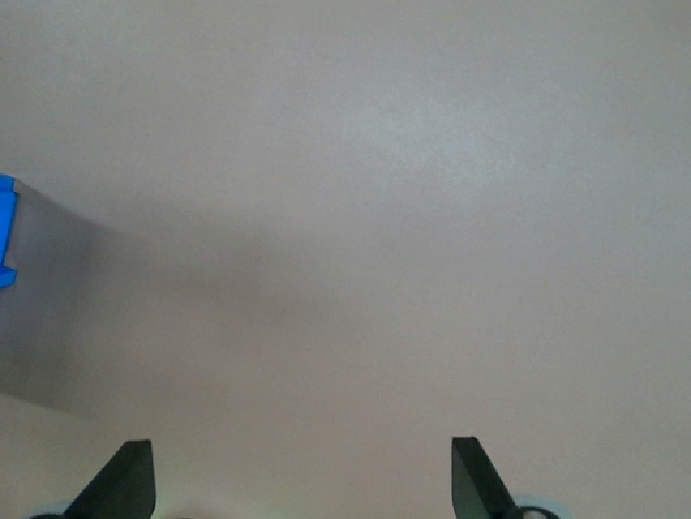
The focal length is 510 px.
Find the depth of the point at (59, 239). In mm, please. 642 millimeters
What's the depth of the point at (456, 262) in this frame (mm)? 649 millimeters
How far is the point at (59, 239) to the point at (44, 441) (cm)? 29.0 centimeters
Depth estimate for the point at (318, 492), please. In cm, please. 70.7 centimeters
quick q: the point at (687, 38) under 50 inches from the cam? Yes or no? yes
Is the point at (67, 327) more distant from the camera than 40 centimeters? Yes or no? yes
